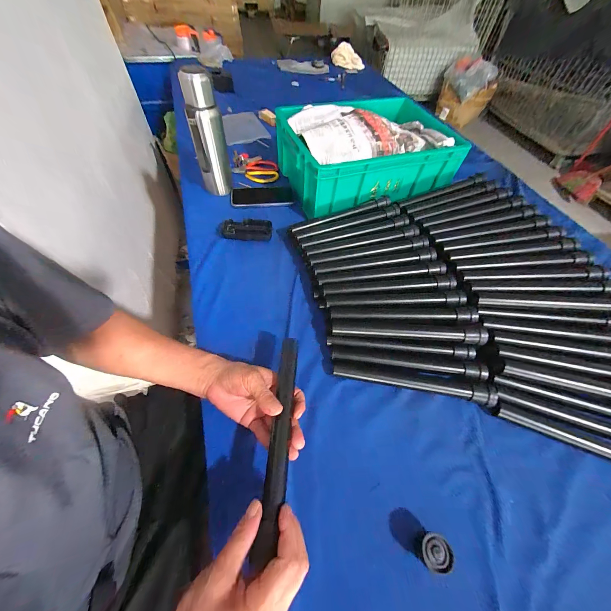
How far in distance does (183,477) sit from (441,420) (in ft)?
1.372

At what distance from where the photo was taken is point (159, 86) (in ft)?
4.066

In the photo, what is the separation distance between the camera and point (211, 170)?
605 millimetres

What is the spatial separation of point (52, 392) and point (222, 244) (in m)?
0.406

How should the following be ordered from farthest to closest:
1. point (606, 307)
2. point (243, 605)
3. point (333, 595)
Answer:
point (606, 307) → point (333, 595) → point (243, 605)

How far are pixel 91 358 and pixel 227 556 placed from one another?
0.291m

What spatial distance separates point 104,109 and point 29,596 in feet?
4.406

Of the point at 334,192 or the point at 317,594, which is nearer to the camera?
the point at 317,594

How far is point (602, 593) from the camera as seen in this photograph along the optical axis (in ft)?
0.941

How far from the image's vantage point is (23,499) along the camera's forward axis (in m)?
0.215

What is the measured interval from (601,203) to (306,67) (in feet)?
7.211

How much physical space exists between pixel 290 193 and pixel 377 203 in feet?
0.754

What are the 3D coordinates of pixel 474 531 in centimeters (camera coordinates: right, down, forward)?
(20.7, 27.6, 31.6)

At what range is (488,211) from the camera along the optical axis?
0.571 m

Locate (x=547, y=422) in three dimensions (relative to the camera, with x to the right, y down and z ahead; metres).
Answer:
(0.358, 0.174, 0.382)

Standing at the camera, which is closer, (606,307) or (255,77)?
(606,307)

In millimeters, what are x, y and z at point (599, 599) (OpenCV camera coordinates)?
(323, 323, 284)

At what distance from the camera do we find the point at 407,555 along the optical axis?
0.991 ft

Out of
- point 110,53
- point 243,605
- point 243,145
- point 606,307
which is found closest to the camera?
point 243,605

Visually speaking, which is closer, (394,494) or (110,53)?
(394,494)

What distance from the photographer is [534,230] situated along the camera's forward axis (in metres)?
0.527

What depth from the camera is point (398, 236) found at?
54.6cm

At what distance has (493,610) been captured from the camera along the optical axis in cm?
27.0
